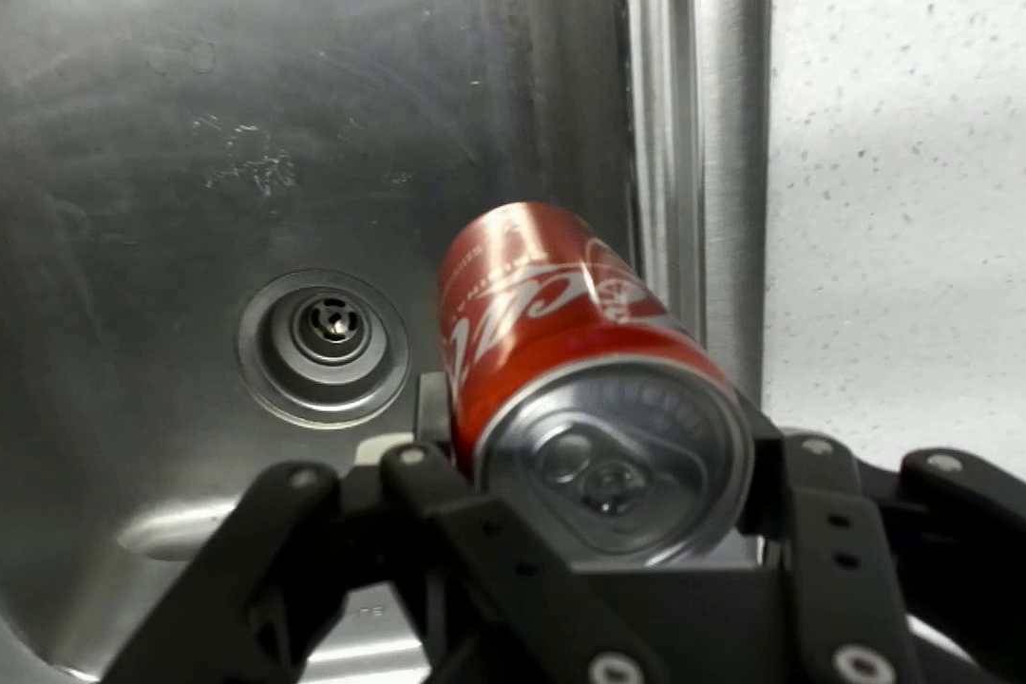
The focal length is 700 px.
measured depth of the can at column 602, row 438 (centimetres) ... 13.3
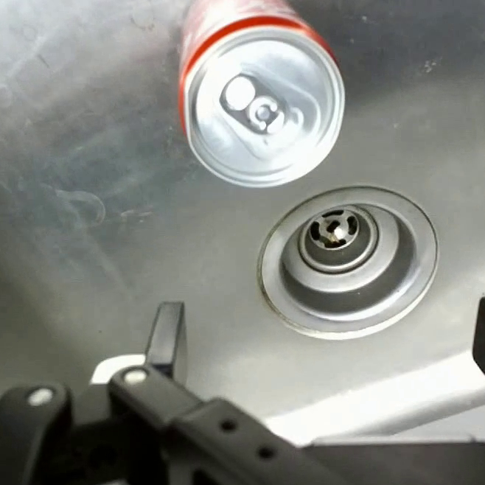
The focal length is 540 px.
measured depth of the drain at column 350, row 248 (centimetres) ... 33.0
